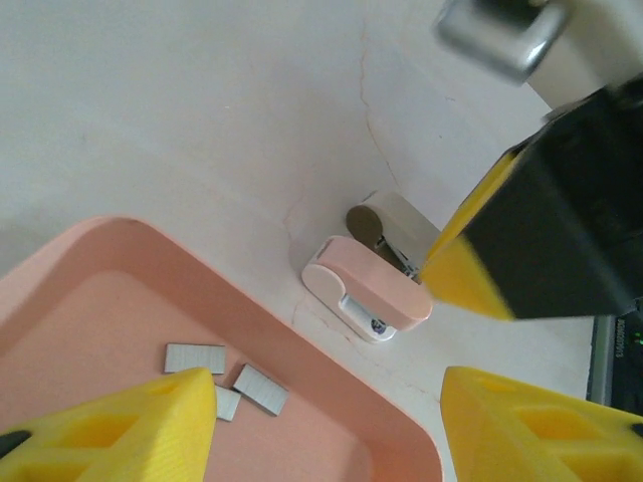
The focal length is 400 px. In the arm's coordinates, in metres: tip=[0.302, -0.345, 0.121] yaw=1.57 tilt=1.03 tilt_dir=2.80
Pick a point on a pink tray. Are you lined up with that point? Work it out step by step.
Pink tray: at (92, 308)
Going straight down, the gripper lands at: (215, 418)
Gap right in the image ≈ -0.058 m
Gap up in the image ≈ 0.040 m
Image right, in the arm's axes = (cos(yaw), sin(yaw)) = (cos(1.57), sin(1.57)) = (0.001, 1.000)
Image up, in the arm's axes = (-sin(yaw), cos(yaw)) = (-1.000, 0.001)
Move = gap right × image right + gap up × image up = -0.058 × (0.001, 1.000) + 0.040 × (-1.000, 0.001) = (-0.040, -0.058) m
Goal = tip + move = (0.302, -0.345) + (-0.040, -0.058) = (0.262, -0.403) m
Distance to move = √((-0.040)² + (-0.058)²) = 0.070 m
Lined up (within 0.02 m)? 0.070 ≥ 0.02, so no
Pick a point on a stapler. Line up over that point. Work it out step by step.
Stapler: at (372, 295)
Going straight down, the gripper lands at: (215, 418)
Gap right in the image ≈ 0.065 m
Gap up in the image ≈ 0.057 m
Image right, in the arm's axes = (cos(yaw), sin(yaw)) = (cos(1.57), sin(1.57)) = (0.001, 1.000)
Image up, in the arm's axes = (-sin(yaw), cos(yaw)) = (-1.000, 0.001)
Move = gap right × image right + gap up × image up = 0.065 × (0.001, 1.000) + 0.057 × (-1.000, 0.001) = (-0.057, 0.065) m
Goal = tip + move = (0.302, -0.345) + (-0.057, 0.065) = (0.245, -0.280) m
Distance to move = √((-0.057)² + 0.065²) = 0.086 m
Lined up before the move (within 0.02 m)? 0.086 ≥ 0.02, so no
